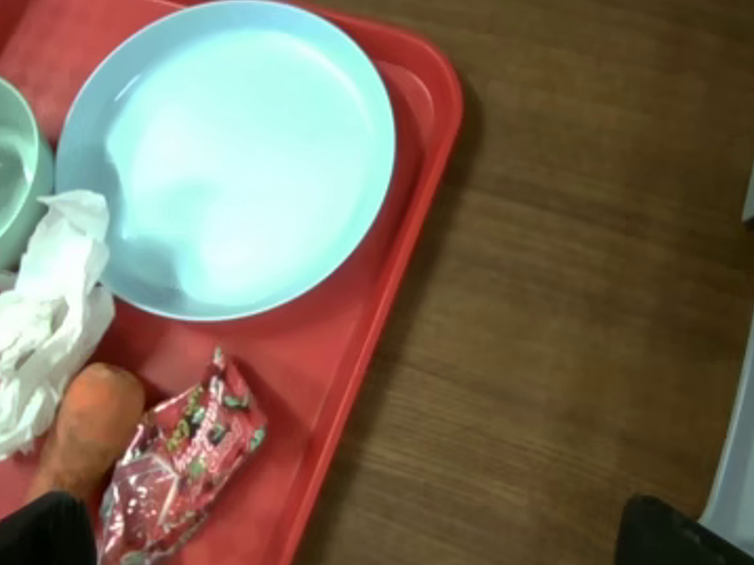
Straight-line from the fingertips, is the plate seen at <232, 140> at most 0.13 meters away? No
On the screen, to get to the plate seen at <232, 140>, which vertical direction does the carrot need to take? Up
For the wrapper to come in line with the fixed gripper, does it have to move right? Yes
